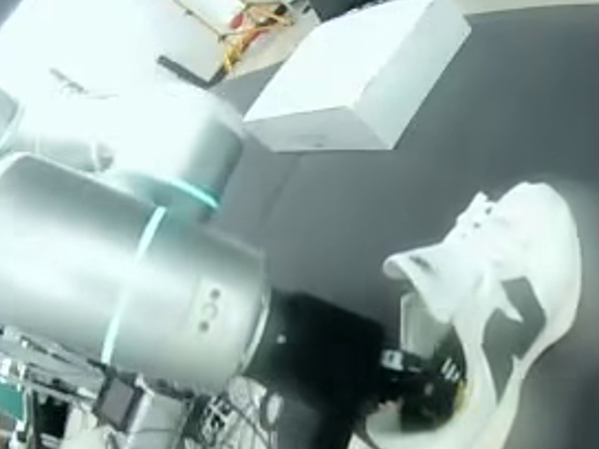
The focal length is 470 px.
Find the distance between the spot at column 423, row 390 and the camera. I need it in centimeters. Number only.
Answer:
30.2
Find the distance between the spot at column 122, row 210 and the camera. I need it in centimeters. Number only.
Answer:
24.7
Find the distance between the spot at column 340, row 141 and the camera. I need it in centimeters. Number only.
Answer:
76.9
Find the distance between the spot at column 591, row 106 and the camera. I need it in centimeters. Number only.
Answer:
46.7
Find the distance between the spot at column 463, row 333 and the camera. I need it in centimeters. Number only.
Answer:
32.1
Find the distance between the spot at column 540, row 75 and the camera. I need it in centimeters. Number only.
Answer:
55.7
